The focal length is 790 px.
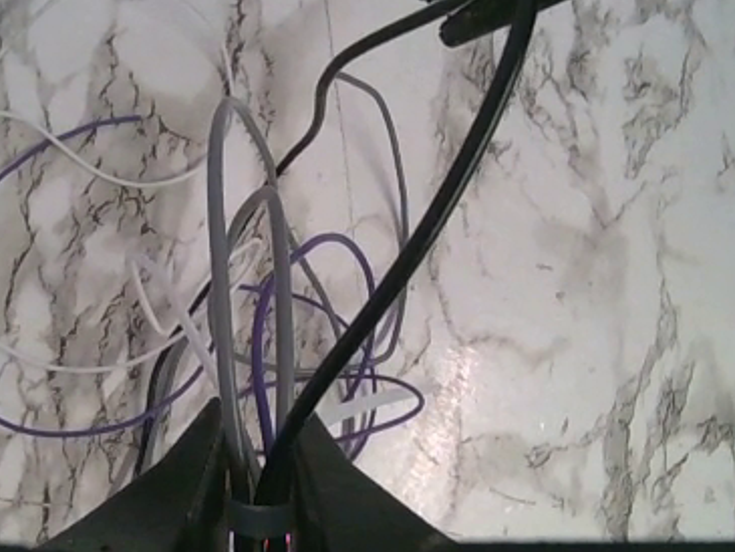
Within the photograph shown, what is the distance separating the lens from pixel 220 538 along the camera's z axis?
0.357 ft

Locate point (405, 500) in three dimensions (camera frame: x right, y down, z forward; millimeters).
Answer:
(15, 89, 311)

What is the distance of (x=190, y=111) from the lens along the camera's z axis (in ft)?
1.014

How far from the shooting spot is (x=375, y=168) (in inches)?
13.40

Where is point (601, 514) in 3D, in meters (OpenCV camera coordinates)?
(0.100, 0.103, 0.350)

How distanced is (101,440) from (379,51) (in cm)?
20.5

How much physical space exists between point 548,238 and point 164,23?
19.3 centimetres

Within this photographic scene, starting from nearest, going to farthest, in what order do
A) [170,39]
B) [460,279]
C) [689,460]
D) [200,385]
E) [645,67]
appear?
[200,385] < [170,39] < [460,279] < [689,460] < [645,67]

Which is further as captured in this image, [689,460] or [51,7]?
[689,460]

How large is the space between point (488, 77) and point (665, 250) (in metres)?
0.121

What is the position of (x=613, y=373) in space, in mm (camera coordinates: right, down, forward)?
(110, 45, 371)

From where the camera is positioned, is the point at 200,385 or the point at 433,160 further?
the point at 433,160

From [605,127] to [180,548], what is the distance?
1.204ft

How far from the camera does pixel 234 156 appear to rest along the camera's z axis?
0.314m

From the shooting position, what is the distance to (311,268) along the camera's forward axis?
0.316 metres

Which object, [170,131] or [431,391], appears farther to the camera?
[431,391]

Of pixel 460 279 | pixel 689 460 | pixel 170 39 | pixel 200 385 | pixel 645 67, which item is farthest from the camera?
pixel 645 67

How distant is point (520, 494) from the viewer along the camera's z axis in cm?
33.4

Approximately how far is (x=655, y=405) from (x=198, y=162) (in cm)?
23.4

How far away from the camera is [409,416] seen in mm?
320

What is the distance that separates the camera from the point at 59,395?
0.262 meters

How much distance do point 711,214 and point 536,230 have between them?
11.0cm

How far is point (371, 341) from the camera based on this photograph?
0.317 metres
